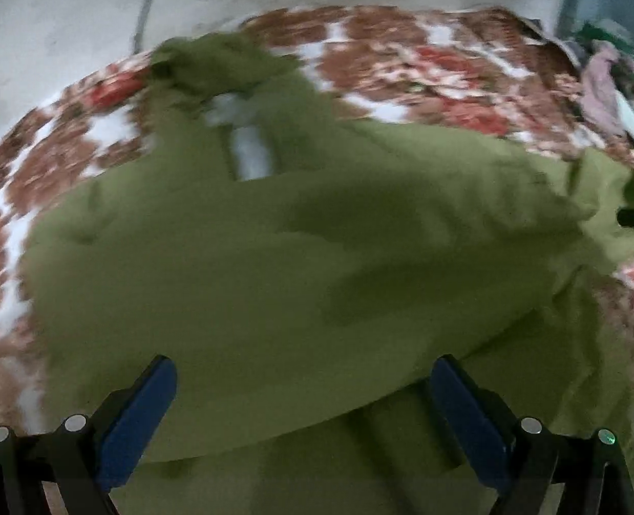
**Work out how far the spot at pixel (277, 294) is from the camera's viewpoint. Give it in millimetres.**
247 mm

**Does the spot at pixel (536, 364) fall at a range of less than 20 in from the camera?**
yes

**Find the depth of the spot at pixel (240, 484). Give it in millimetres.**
171 mm

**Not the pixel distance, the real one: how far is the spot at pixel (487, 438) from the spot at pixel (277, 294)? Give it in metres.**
0.199 m

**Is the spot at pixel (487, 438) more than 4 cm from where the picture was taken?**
yes

